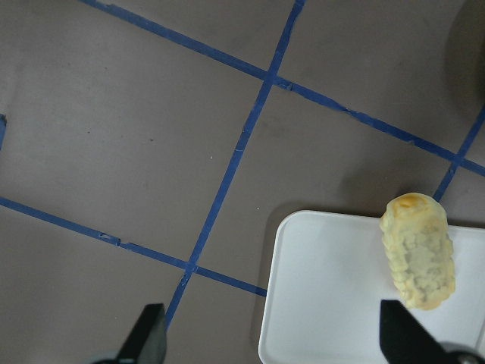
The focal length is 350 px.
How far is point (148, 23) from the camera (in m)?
0.353
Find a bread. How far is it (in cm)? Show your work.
Position in the image: (418, 244)
Edges: (406, 194), (432, 308)
Apparent size = sqrt((432 - 406)^2 + (308 - 194)^2) = 117 px
Real size ≈ 13.2 cm
Depth = focal length * real size / apparent size = 350 * 13.2 / 117 = 39.5 cm
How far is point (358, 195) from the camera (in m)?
0.409
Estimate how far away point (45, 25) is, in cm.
34.9
